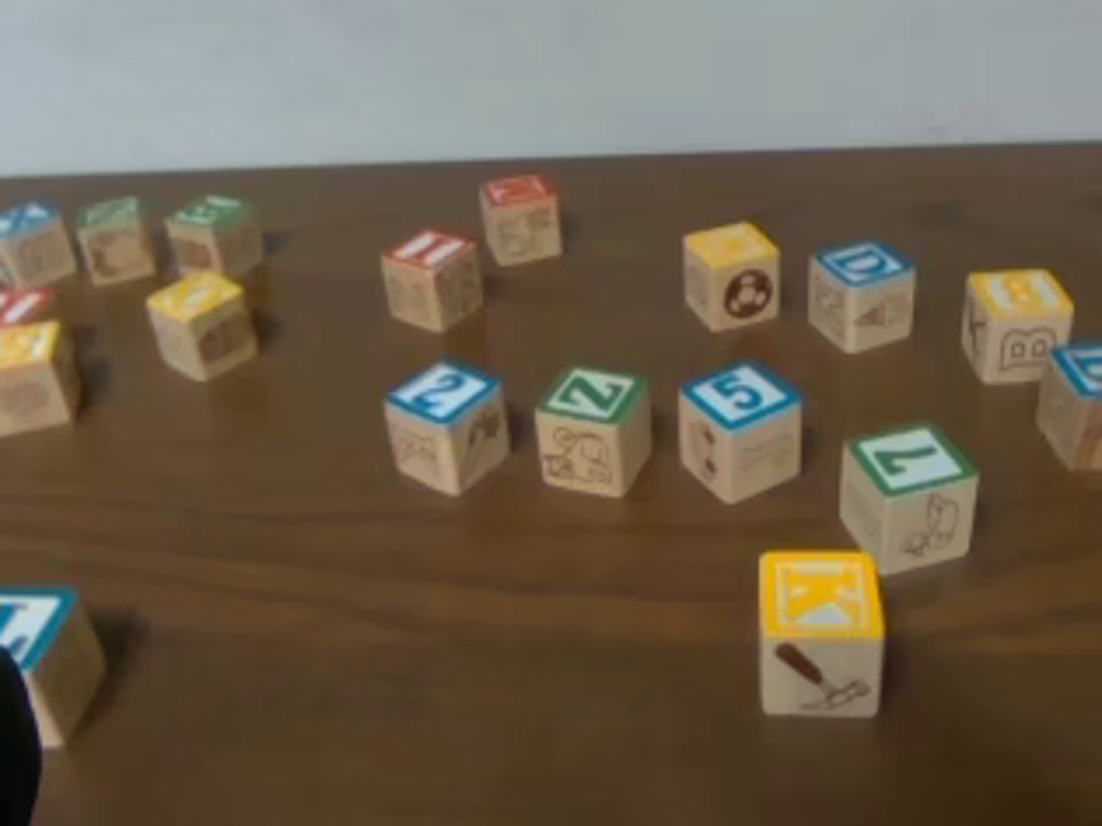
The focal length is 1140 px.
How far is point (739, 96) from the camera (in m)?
0.592
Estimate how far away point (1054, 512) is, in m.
0.352
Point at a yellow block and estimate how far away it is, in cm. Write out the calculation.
Position in the image: (820, 582)
Edge pixels: (765, 597), (877, 592)
Span in the image = sqrt((877 - 765)^2 + (597 - 592)^2) = 112 px
Physical span ≈ 2.8 cm
Depth = focal length * physical span / span in the image = 1140 * 2.8 / 112 = 28.5 cm
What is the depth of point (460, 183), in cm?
60.6
